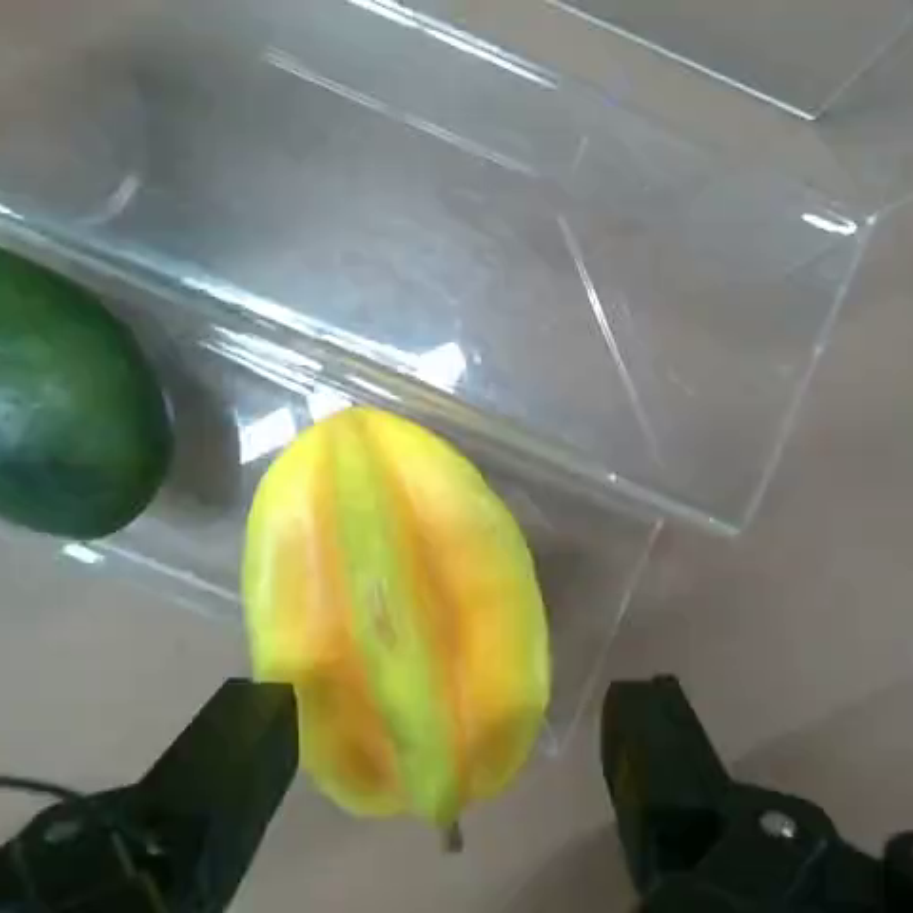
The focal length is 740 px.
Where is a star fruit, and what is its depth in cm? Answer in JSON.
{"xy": [392, 609], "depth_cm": 15.8}
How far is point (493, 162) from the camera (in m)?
0.25
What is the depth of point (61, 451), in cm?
16.8
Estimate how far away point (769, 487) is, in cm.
25.6
